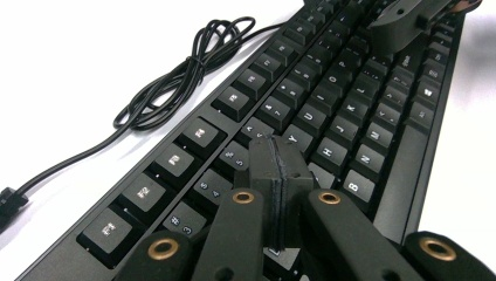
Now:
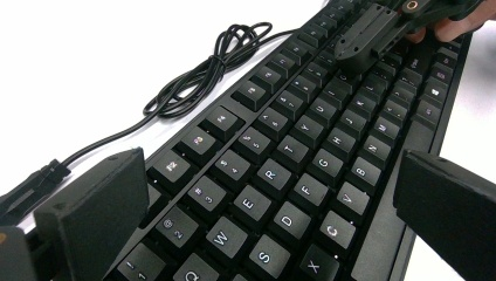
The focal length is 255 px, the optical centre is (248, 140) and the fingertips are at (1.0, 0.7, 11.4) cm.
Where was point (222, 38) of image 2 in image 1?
[201, 35]
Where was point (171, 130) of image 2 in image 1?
[146, 144]
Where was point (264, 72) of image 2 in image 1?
[247, 75]
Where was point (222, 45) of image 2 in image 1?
[201, 43]
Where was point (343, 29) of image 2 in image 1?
[331, 24]
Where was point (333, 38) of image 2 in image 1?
[322, 33]
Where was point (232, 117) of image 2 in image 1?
[212, 130]
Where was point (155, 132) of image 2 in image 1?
[127, 147]
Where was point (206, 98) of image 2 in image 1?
[184, 105]
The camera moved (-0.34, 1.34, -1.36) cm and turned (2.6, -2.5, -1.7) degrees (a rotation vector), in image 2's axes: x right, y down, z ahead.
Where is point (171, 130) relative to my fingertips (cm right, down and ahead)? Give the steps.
In image 1: (146, 144)
Lens distortion: small
Corrected for the turn = (146, 144) rotated by (-2.6, 2.5, 1.7) degrees = (158, 153)
Parallax in y = 153 - 130 = 23 px
Pixels from centre = 153 - 140 = 13 px
Depth = (focal length * move down - pixels from centre * move ahead) / parallax = (255 * 1.34 - 13 * (-1.36)) / 23 = (341.7 - (-17.68)) / 23 = 359.38 / 23 = 15.6 cm
Right of the camera = (x - centre x) * depth / focal length = (171 - 248) * 15.6 / 255 = -4.7 cm
Down from the camera = (y - centre y) * depth / focal length = (130 - 140) * 15.6 / 255 = -0.6 cm
From the fingertips = (right, down, depth) - fingertips = (-4.7, -0.6, 15.6) - (1.0, 0.7, 11.4) = (-5.7, -1.3, 4.2) cm
Between the fingers? no
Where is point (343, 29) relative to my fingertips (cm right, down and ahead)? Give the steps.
In image 1: (331, 24)
Lens distortion: small
Corrected for the turn = (331, 24) rotated by (-2.6, 2.5, 1.7) degrees = (345, 39)
Parallax in y = 39 - 29 = 10 px
Pixels from centre = 39 - 140 = -101 px
Depth = (focal length * move down - pixels from centre * move ahead) / parallax = (255 * 1.34 - (-101) * (-1.36)) / 10 = (341.7 - 137.36) / 10 = 204.34 / 10 = 20.4 cm
Right of the camera = (x - centre x) * depth / focal length = (343 - 248) * 20.4 / 255 = 7.6 cm
Down from the camera = (y - centre y) * depth / focal length = (29 - 140) * 20.4 / 255 = -8.9 cm
From the fingertips = (right, down, depth) - fingertips = (7.6, -8.9, 20.4) - (1.0, 0.7, 11.4) = (6.6, -9.6, 9.0) cm
Between the fingers? no
